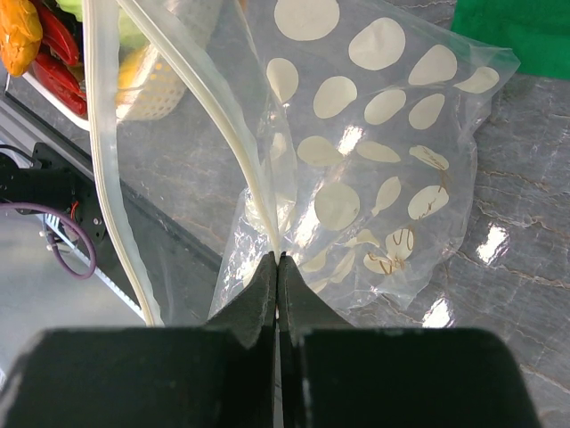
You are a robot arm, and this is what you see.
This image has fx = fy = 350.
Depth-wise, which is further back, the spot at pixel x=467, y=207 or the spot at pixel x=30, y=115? Farther: the spot at pixel x=30, y=115
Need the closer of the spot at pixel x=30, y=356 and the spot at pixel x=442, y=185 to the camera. the spot at pixel x=30, y=356
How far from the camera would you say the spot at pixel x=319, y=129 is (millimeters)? Depth: 318 mm.
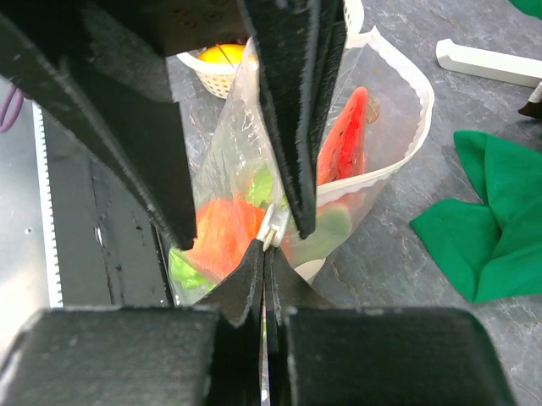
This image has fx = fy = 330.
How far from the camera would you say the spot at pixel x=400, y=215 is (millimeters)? Depth: 393 mm.
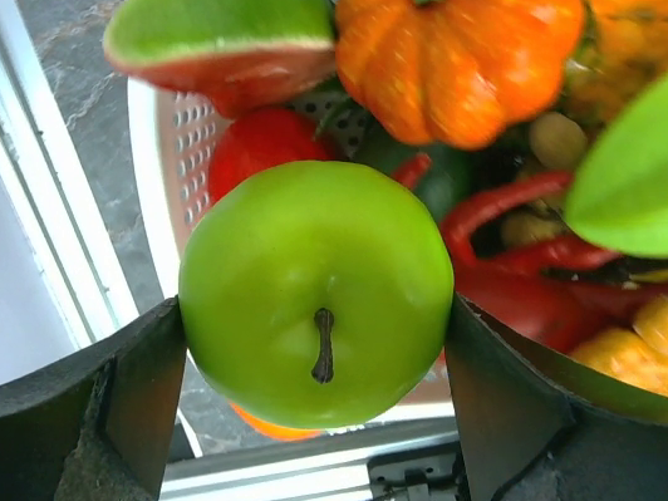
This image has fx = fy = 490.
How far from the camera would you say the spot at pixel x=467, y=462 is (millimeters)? Depth: 122 mm.
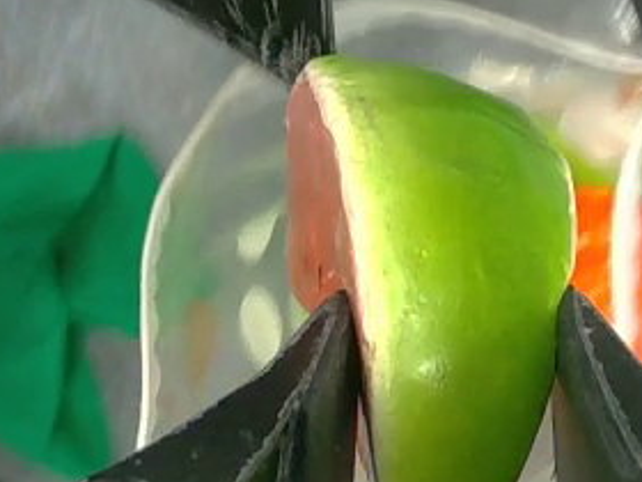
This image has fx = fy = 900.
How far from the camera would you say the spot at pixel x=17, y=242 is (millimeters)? Depth: 501 mm.
